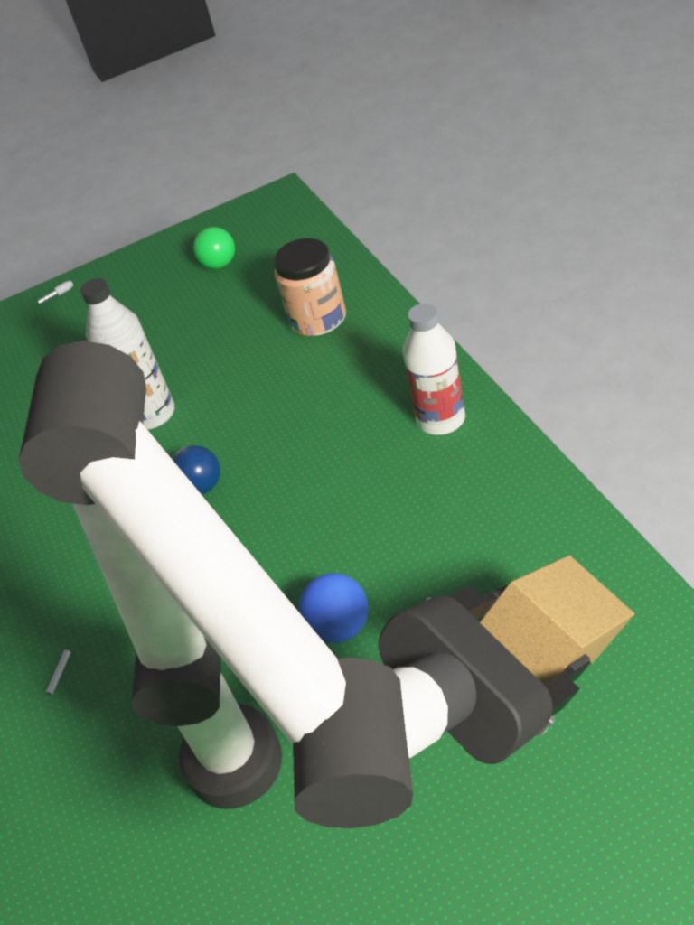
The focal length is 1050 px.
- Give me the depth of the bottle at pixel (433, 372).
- Approximately 1117 mm.
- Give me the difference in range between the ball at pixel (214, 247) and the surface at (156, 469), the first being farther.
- Just about 826 mm.
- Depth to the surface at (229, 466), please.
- Looks like 1215 mm.
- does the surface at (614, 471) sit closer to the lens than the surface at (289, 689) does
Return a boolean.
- false
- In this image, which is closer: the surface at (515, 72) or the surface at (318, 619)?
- Looks like the surface at (318, 619).
